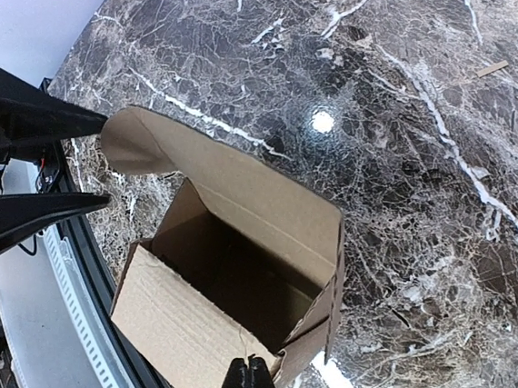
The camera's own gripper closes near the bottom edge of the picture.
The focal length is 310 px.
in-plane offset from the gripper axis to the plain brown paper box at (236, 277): Left 1.0 cm / down 6.7 cm.
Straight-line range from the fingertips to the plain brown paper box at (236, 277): 15.4 cm.
